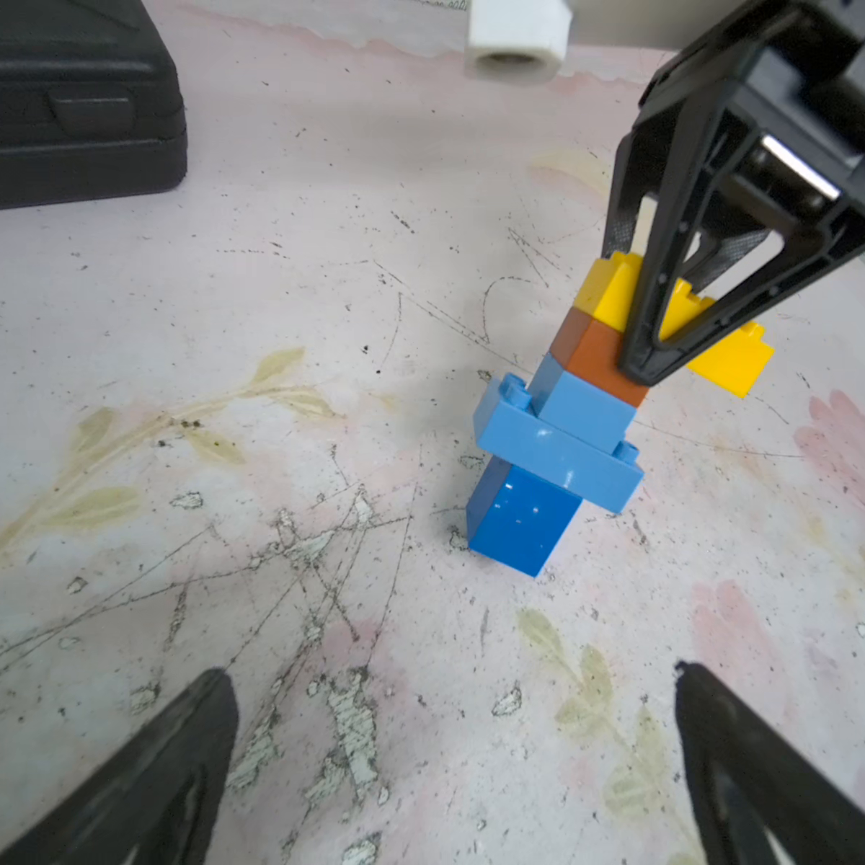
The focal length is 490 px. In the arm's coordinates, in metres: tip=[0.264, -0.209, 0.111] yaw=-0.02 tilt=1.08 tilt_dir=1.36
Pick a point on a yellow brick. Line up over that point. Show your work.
Yellow brick: pixel (734, 360)
Going straight down, the gripper lands at: (365, 724)
Offset right in the image ≈ 0.103 m
Offset up in the image ≈ 0.102 m
Image right, in the arm's axes = (cos(yaw), sin(yaw)) = (cos(-0.02), sin(-0.02)) = (1.000, -0.020)
Image up, in the arm's axes = (-sin(yaw), cos(yaw)) = (0.020, 1.000)
Move = offset right · image right + offset up · image up = 0.103 · (1.000, -0.020) + 0.102 · (0.020, 1.000) = (0.105, 0.100) m
Target = tip + move = (0.264, -0.209) + (0.105, 0.100) = (0.369, -0.109) m
Distance to move = √(0.105² + 0.100²) = 0.145 m
Already lined up (within 0.02 m)? 0.145 ≥ 0.02, so no
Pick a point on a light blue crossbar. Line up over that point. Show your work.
Light blue crossbar: pixel (559, 450)
Going straight down, the gripper lands at: (365, 724)
Offset right in the image ≈ 0.054 m
Offset up in the image ≈ 0.082 m
Image right, in the arm's axes = (cos(yaw), sin(yaw)) = (cos(-0.02), sin(-0.02)) = (1.000, -0.020)
Image up, in the arm's axes = (-sin(yaw), cos(yaw)) = (0.020, 1.000)
Move = offset right · image right + offset up · image up = 0.054 · (1.000, -0.020) + 0.082 · (0.020, 1.000) = (0.056, 0.081) m
Target = tip + move = (0.264, -0.209) + (0.056, 0.081) = (0.320, -0.128) m
Distance to move = √(0.056² + 0.081²) = 0.098 m
Already lined up (within 0.02 m)? 0.098 ≥ 0.02, so no
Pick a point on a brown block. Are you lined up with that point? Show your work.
Brown block: pixel (584, 350)
Going straight down, the gripper lands at: (365, 724)
Offset right in the image ≈ 0.051 m
Offset up in the image ≈ 0.104 m
Image right, in the arm's axes = (cos(yaw), sin(yaw)) = (cos(-0.02), sin(-0.02)) = (1.000, -0.020)
Image up, in the arm's axes = (-sin(yaw), cos(yaw)) = (0.020, 1.000)
Move = offset right · image right + offset up · image up = 0.051 · (1.000, -0.020) + 0.104 · (0.020, 1.000) = (0.053, 0.103) m
Target = tip + move = (0.264, -0.209) + (0.053, 0.103) = (0.317, -0.106) m
Distance to move = √(0.053² + 0.103²) = 0.116 m
Lined up (within 0.02 m)? 0.116 ≥ 0.02, so no
